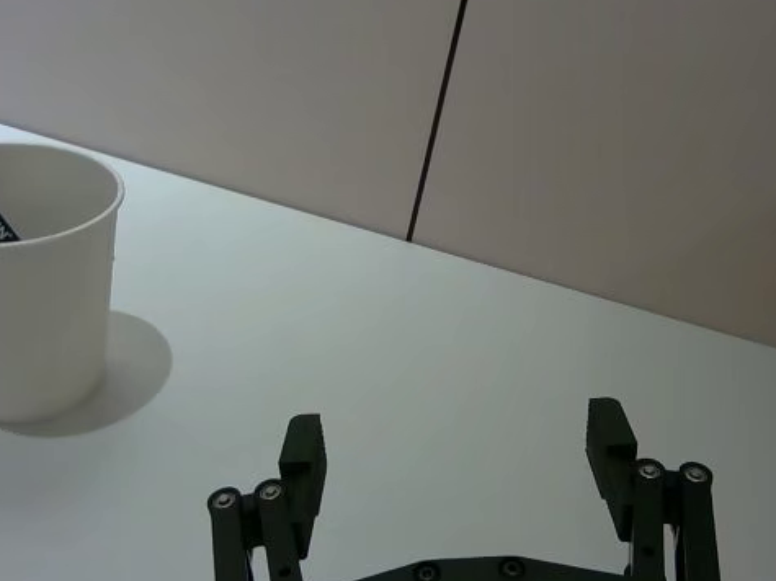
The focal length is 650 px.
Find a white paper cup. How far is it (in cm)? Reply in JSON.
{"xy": [22, 291], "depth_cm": 25.4}
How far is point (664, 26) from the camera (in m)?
0.395
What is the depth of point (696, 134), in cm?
42.4
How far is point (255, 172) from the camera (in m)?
0.513
